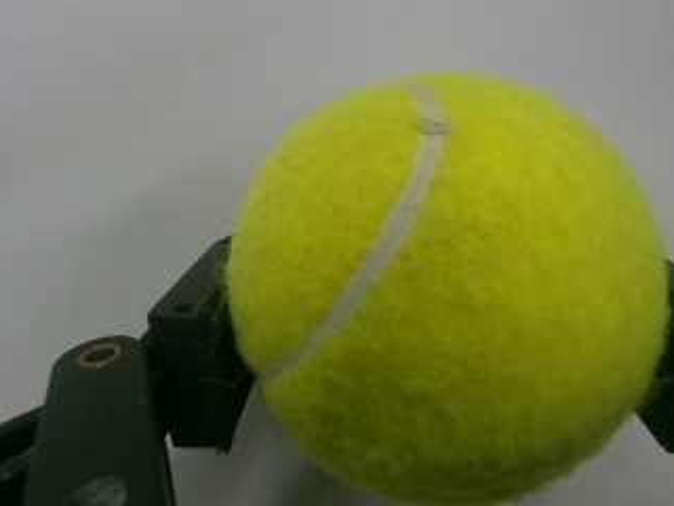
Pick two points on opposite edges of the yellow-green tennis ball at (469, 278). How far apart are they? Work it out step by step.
Actual size ~ 4.8 cm
Opposite edges: (261, 382), (638, 194)
Apparent size = sqrt((638 - 261)**2 + (382 - 194)**2) = 421 px
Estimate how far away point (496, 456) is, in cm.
4.6
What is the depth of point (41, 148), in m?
0.120
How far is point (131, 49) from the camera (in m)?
0.133
